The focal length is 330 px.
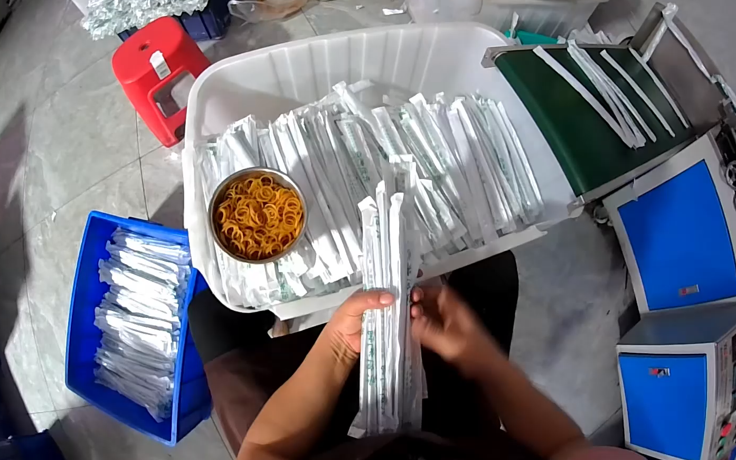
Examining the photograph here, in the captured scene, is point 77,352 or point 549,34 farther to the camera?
point 549,34

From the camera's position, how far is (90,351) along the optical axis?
2.083 feet

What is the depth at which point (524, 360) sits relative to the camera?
2.743 ft

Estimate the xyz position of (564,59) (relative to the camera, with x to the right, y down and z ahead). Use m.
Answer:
(0.447, -0.372, 0.555)

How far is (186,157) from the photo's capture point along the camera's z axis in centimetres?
50.4

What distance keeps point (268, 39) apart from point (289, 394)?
1236mm

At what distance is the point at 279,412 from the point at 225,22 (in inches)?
54.71

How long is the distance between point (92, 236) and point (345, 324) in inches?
30.70

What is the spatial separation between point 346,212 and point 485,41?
51.1 centimetres

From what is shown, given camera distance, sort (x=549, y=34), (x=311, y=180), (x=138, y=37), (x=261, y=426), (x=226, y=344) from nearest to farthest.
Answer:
1. (x=261, y=426)
2. (x=226, y=344)
3. (x=311, y=180)
4. (x=138, y=37)
5. (x=549, y=34)

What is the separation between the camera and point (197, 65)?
2.624 ft

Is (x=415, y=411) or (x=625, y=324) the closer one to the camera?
(x=415, y=411)

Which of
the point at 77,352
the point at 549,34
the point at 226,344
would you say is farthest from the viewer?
the point at 549,34

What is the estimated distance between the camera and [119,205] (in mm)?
899

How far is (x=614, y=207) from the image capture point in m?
0.84

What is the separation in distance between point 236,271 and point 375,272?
8.97 inches

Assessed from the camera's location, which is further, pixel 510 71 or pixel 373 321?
pixel 510 71

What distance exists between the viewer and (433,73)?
0.76 metres

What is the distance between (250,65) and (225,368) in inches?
21.89

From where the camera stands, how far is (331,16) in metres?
1.11

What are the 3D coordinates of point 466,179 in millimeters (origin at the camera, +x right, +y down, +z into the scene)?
(202, -102, 634)

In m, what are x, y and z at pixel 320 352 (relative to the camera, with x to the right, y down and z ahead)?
(-0.055, 0.146, 0.364)

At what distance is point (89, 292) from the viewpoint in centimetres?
64.7
